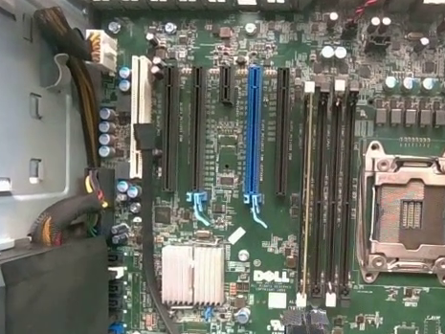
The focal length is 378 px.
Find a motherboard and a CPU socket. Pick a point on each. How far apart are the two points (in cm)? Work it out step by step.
Motherboard: pixel (223, 152), depth: about 27.8 cm
CPU socket: pixel (410, 213), depth: about 27.2 cm
Difference in the image plane: about 14.4 cm
Depth difference = 27.8 - 27.2 = 0.6 cm
Straight-line distance = sqrt(difference in the image plane^2 + depth difference^2) = sqrt(14.4^2 + 0.6^2) = 14.4 cm
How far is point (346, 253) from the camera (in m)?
0.274
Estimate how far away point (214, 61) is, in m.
0.275
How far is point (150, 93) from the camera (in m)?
0.275
